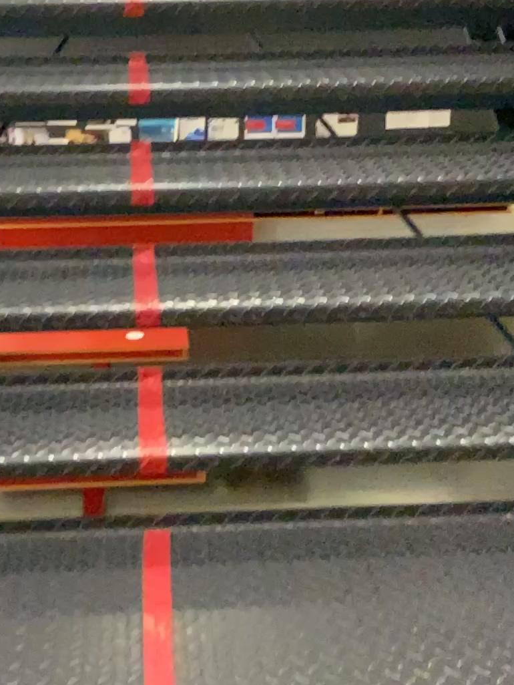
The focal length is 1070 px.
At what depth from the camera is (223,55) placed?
110 inches

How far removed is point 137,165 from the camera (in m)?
2.36

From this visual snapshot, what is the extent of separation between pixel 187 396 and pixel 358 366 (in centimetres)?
38

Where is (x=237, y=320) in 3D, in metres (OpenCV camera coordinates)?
(-0.04, -0.04, 2.19)

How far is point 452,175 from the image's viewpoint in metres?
2.41

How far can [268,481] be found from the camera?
76.9 inches

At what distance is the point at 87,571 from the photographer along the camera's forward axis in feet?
5.96

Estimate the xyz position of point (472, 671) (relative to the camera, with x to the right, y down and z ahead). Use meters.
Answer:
(0.32, 0.49, 1.59)

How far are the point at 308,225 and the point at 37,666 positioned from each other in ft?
3.86

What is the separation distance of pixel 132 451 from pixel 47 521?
0.71 ft

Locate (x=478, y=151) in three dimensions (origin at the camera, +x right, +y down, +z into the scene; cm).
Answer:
(50, -44, 247)

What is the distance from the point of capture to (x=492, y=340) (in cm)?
230

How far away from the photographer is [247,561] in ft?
6.08

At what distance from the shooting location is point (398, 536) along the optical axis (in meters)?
1.95

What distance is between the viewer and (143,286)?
2.20 m
